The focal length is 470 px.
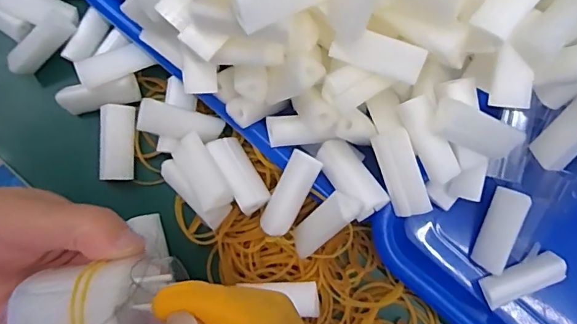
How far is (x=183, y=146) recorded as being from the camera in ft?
0.92

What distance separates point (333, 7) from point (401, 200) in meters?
0.10

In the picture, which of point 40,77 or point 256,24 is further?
point 40,77

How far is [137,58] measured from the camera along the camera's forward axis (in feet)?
0.96

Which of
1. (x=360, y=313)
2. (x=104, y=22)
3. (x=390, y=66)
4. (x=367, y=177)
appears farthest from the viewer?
(x=104, y=22)

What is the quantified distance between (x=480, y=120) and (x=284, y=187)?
0.352 ft

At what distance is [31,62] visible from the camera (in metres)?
0.31

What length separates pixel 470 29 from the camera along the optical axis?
0.21 m

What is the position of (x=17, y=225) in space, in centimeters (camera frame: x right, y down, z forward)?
(-11.3, 2.7, 20.9)

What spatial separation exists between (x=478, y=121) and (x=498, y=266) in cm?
9.1

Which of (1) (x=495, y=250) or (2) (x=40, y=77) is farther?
(2) (x=40, y=77)

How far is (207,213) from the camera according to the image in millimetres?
261

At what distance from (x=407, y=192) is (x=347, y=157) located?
3.8 cm

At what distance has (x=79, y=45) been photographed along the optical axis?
307 mm

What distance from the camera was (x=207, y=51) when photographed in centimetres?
22.8

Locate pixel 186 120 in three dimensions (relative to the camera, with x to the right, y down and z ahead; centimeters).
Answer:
(-5.8, -2.4, 27.3)

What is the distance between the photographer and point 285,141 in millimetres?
265

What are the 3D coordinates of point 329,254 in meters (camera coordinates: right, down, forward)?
(0.023, 0.052, 0.265)

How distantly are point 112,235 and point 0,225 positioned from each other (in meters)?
0.05

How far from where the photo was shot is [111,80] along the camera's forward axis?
0.29 m

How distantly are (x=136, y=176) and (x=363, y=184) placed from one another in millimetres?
145

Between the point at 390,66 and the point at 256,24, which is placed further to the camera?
the point at 390,66

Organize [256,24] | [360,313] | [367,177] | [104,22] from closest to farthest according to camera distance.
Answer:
1. [256,24]
2. [367,177]
3. [360,313]
4. [104,22]
